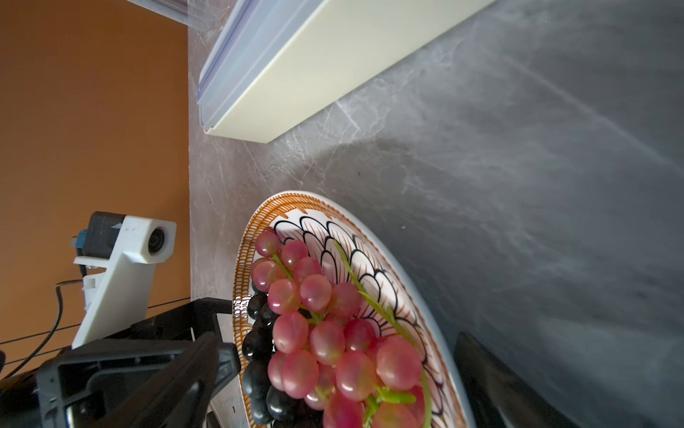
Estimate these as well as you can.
Prompt: In the gripper's camera frame: up or down to point at the plate near x=302, y=216?
Response: up

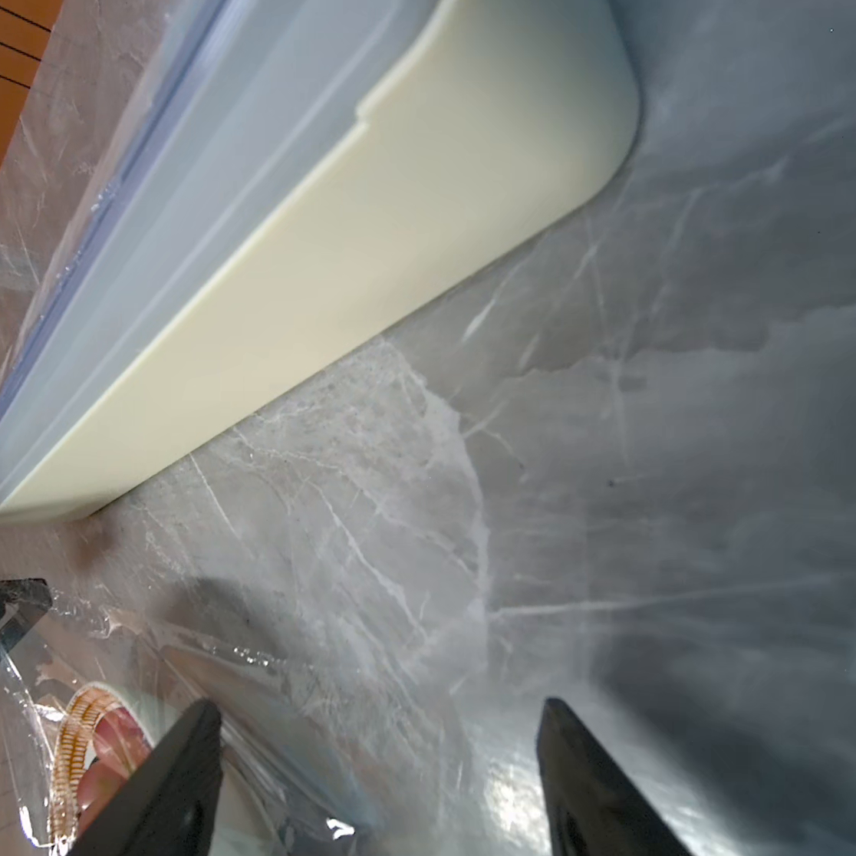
Prompt: In the gripper's camera frame: up or down to point at the plastic wrap near x=323, y=832?
Response: down

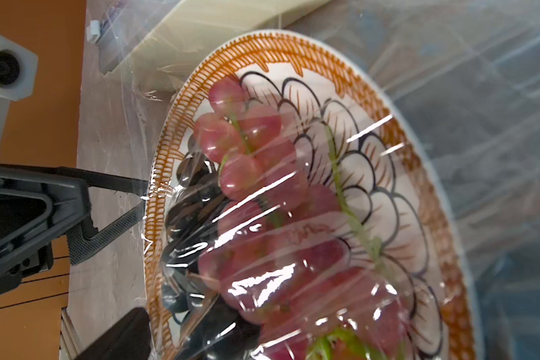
Prompt: In the gripper's camera frame: up or down to point at the plate near x=292, y=73?
Response: up

